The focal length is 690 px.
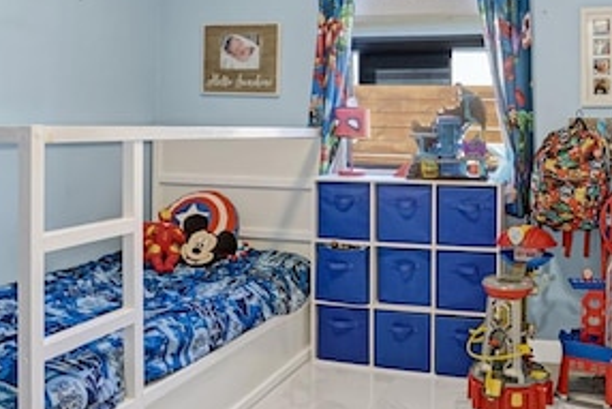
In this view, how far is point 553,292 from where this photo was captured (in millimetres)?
3222

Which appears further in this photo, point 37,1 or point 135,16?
point 135,16

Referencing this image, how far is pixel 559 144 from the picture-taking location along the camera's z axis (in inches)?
117

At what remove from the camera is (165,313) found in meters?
2.52

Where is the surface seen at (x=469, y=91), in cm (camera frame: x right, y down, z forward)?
(81, -56, 329)

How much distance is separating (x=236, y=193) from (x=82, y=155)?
2.52ft

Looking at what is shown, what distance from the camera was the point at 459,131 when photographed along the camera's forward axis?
310 cm

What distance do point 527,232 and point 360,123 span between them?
1013 millimetres

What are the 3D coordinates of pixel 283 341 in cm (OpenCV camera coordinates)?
(-9, 59, 317)

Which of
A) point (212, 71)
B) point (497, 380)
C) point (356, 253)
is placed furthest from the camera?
point (212, 71)

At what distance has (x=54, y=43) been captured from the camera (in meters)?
3.20

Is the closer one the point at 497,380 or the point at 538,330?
the point at 497,380

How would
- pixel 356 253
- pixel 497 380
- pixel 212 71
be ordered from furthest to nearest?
pixel 212 71, pixel 356 253, pixel 497 380

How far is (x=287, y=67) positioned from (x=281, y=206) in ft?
2.45

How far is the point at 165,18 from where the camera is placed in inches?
154

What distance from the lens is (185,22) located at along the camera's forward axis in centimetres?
388

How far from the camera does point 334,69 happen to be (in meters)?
3.43

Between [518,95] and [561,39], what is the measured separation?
1.12ft

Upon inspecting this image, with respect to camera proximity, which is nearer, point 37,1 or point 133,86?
point 37,1

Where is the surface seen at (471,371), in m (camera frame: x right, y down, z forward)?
(0.69, 0.68, 2.87)

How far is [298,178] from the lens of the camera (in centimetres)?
346

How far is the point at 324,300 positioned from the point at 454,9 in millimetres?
1585

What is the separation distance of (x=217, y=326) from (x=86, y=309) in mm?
460
